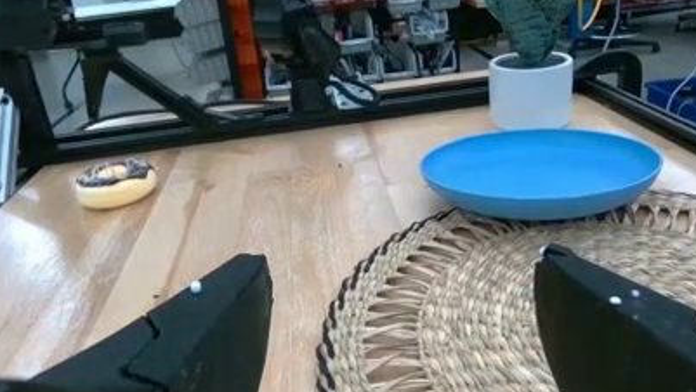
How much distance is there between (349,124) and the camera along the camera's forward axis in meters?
0.749

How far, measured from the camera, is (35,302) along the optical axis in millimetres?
434

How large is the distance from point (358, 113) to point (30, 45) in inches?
15.45

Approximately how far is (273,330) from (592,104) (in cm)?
53.2

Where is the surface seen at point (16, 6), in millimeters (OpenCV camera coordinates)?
(-292, -167, 485)

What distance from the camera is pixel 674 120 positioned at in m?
0.590

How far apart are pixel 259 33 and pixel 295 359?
46.7 centimetres

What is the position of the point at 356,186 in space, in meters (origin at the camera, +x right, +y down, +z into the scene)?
(0.009, -0.010, 0.563)

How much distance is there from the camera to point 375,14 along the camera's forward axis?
234.0 centimetres

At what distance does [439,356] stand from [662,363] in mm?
264

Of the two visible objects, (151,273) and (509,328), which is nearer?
(509,328)

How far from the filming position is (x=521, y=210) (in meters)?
0.412

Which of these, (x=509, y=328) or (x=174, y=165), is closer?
(x=509, y=328)

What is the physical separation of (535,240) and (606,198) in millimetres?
59

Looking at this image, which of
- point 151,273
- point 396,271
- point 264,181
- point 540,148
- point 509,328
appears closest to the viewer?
point 509,328

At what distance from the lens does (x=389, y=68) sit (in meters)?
2.432

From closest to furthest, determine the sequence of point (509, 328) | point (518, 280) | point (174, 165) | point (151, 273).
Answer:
point (509, 328), point (518, 280), point (151, 273), point (174, 165)

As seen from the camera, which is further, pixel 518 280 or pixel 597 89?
pixel 597 89

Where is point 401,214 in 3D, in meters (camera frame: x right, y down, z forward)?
(0.048, 0.016, 0.498)

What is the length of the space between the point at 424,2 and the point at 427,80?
4.836 ft

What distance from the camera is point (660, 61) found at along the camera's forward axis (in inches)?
134.43

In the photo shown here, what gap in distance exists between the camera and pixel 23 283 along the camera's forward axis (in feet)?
1.513

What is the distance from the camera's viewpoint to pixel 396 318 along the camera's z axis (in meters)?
0.359
